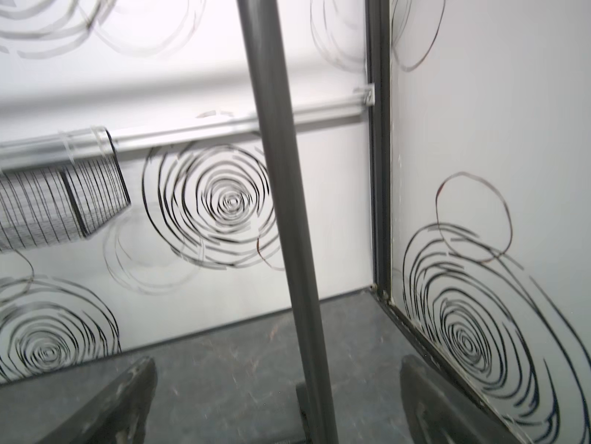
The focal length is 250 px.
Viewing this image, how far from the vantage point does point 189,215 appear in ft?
1.68

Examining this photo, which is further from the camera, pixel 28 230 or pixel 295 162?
pixel 28 230

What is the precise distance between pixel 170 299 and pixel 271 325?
236mm

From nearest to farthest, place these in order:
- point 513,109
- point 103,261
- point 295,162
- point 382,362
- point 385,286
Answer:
point 295,162
point 513,109
point 382,362
point 103,261
point 385,286

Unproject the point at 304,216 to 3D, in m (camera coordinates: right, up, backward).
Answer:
(0.004, 0.003, -0.127)

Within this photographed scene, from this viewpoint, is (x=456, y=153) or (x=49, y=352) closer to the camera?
(x=456, y=153)

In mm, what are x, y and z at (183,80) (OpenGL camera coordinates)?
(-199, 231, -423)

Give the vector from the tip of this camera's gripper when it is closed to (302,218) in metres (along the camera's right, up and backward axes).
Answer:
(0.009, 0.052, -0.032)

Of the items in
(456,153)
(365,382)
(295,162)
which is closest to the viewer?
(295,162)

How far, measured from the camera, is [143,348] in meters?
0.52

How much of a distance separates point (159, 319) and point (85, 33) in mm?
517

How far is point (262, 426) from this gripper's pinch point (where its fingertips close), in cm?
33.5

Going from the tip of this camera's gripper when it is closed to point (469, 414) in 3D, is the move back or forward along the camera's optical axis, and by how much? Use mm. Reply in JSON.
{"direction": "back", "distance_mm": 27}

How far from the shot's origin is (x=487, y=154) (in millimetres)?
315

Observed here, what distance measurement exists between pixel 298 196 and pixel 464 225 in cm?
34.5

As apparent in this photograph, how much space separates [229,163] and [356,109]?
271 mm

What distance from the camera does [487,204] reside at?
32.9 cm

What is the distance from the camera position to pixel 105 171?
16.69 inches

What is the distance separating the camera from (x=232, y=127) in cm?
45.4

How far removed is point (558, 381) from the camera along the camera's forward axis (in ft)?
0.94

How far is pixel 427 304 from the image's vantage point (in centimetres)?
48.5

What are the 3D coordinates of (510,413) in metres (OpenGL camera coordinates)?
(0.288, -0.241, -0.356)

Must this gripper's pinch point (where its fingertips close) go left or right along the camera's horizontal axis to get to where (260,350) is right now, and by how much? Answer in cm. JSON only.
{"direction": "left", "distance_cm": 6.2}

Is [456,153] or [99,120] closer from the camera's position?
[456,153]

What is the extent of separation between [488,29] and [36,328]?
0.89 meters

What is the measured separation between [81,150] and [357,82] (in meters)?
0.51

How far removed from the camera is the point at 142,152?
1.477ft
